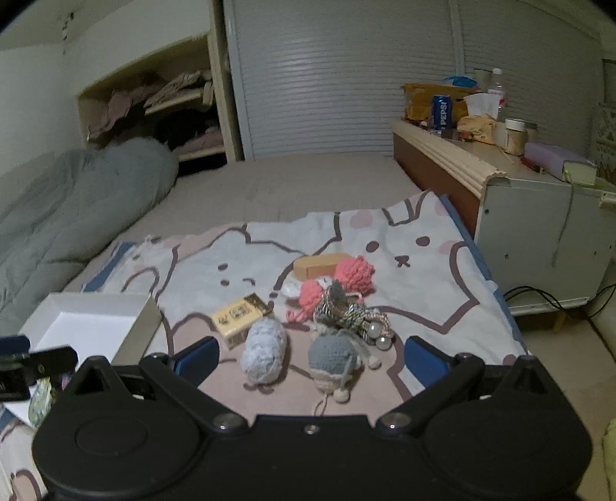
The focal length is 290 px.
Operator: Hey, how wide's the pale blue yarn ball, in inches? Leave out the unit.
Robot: 1.8
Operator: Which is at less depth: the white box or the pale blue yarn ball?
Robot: pale blue yarn ball
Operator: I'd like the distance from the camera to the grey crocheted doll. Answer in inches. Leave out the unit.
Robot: 10.6
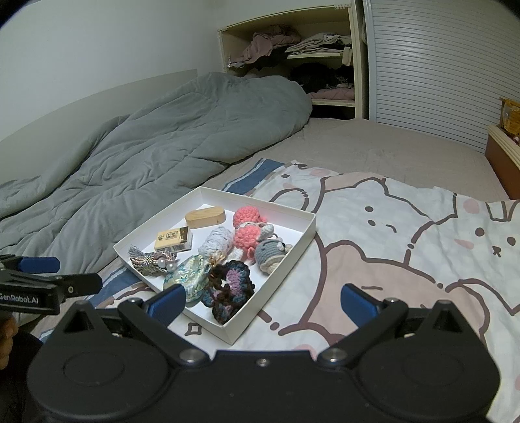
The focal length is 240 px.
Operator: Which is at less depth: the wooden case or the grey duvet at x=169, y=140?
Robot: wooden case
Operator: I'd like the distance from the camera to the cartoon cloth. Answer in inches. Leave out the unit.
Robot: 16.3
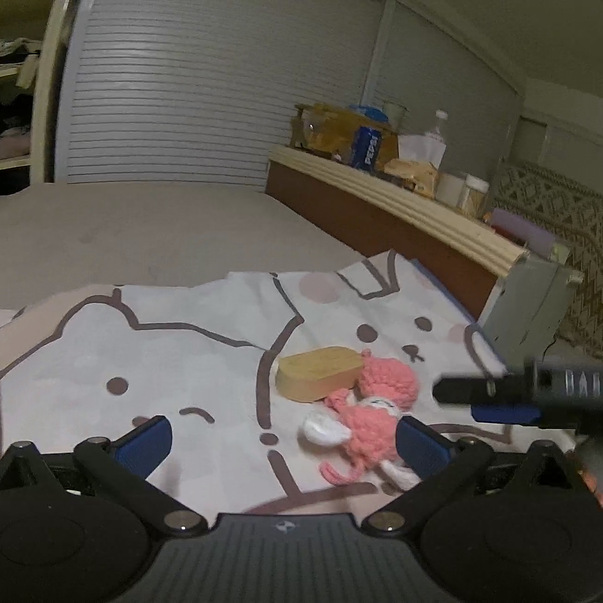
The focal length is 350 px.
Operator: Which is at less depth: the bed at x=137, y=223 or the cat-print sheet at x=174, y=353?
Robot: cat-print sheet
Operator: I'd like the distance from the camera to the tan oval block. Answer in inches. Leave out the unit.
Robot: 11.5
